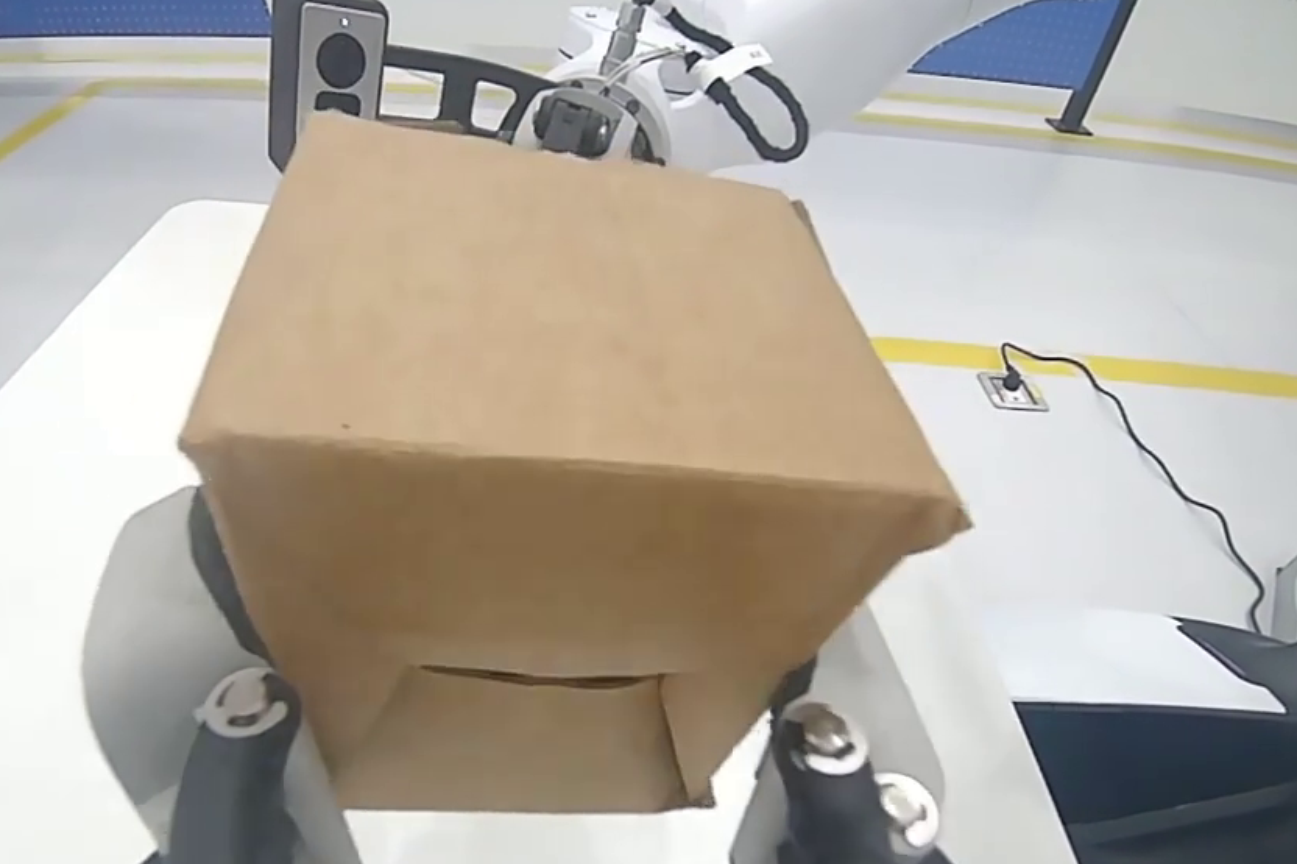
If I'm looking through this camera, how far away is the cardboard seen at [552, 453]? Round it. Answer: roughly 3 in
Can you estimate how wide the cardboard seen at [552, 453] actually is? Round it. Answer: roughly 3 in
